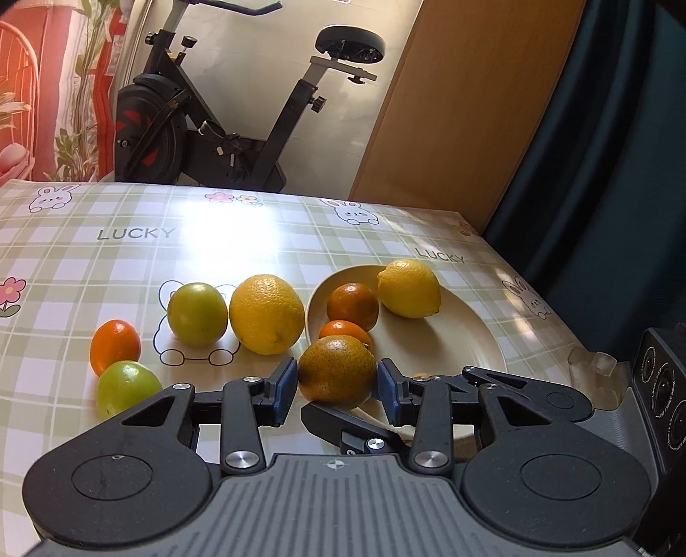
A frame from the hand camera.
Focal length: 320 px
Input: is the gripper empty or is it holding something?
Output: it's holding a round orange-brown fruit between its jaws.
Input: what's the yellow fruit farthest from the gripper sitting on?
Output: the beige plate
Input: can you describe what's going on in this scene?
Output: a black robot gripper is working at a table covered with a checkered cloth printed with bunnies and the word lucky. there are green, orange and yellow fruits around, some on a round plate and some loose on the cloth. behind the table there's an exercise bike, and a dark blue curtain hangs on the right.
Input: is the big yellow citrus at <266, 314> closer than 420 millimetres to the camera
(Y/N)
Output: Y.
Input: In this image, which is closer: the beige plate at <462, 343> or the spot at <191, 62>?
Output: beige plate at <462, 343>
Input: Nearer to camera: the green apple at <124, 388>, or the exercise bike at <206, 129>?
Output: green apple
